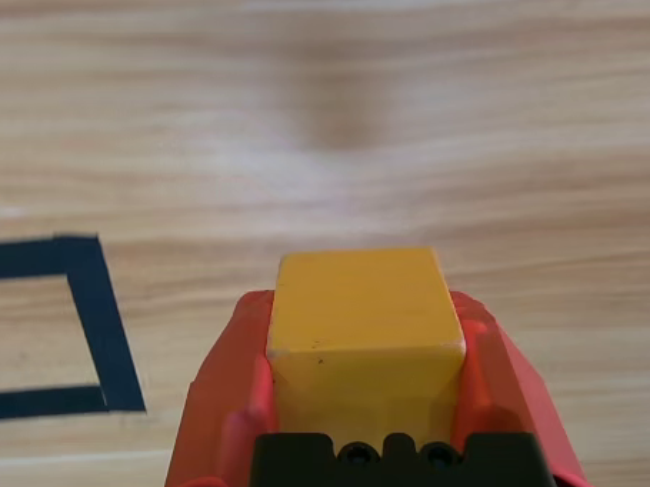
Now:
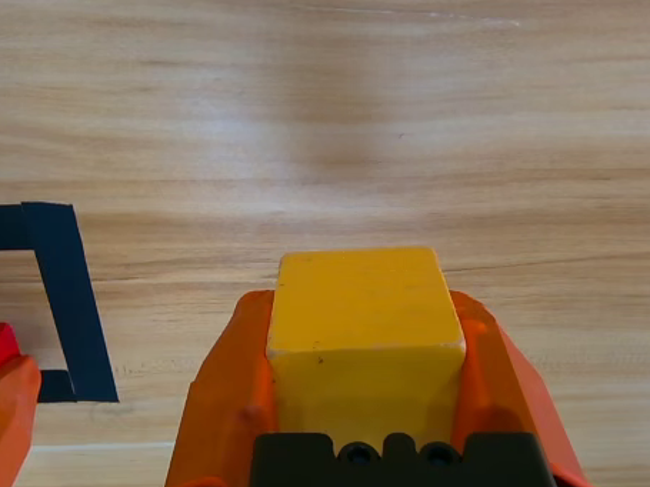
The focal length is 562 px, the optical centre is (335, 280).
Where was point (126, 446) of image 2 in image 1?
[156, 453]
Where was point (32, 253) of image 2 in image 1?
[64, 279]
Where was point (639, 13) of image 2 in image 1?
[603, 35]
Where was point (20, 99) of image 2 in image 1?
[50, 144]
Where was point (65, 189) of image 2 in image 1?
[91, 221]
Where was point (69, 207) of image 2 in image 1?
[95, 238]
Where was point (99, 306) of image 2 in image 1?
[125, 324]
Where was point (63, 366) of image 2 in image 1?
[95, 380]
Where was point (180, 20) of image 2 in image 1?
[187, 68]
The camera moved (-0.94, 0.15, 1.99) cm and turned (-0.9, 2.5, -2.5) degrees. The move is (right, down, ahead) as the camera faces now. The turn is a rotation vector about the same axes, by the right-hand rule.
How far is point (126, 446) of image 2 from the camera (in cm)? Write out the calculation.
Match in image 1: (156, 453)
Lens distortion: small
Corrected for the turn = (156, 453) rotated by (0.9, -2.5, 2.5) degrees = (122, 437)
Shift in y = 437 - 446 = -9 px, too small to triangulate
Depth ≈ 28.4 cm
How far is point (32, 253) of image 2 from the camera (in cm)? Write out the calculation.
Match in image 1: (64, 279)
Lens distortion: small
Corrected for the turn = (64, 279) rotated by (0.9, -2.5, 2.5) degrees = (34, 257)
Shift in y = 257 - 253 = 4 px, too small to triangulate
Depth ≈ 22.8 cm
